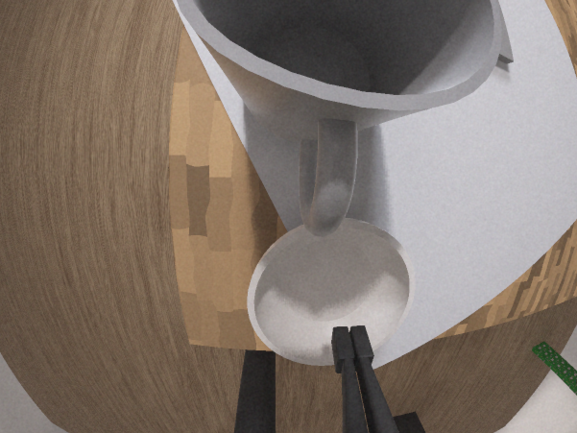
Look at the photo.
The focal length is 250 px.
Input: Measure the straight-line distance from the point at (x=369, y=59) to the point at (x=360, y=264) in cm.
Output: 13
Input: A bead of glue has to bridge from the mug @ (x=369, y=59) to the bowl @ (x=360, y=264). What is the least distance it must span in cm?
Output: 1
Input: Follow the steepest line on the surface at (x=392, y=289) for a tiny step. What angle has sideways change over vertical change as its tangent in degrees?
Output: 31
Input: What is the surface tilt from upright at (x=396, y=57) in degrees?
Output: 0
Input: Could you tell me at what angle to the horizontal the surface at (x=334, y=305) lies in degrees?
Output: 0
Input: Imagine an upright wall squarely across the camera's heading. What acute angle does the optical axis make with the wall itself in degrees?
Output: 13
